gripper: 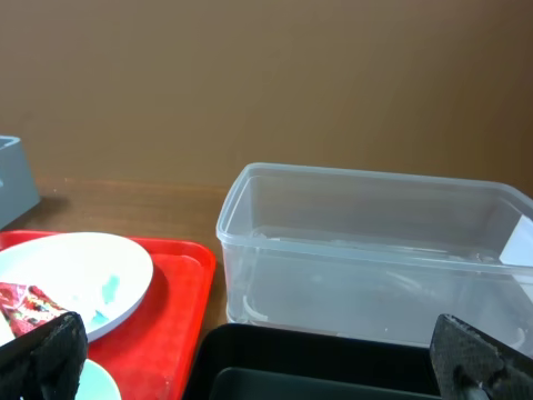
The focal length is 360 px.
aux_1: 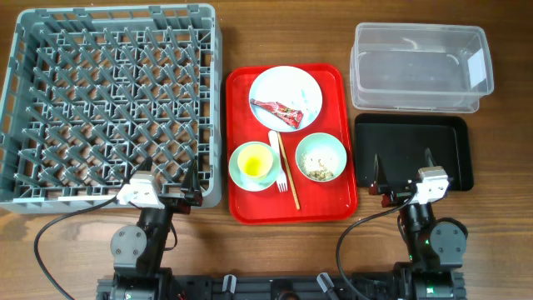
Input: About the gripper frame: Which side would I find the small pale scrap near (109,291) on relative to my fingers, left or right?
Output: Left, that's it.
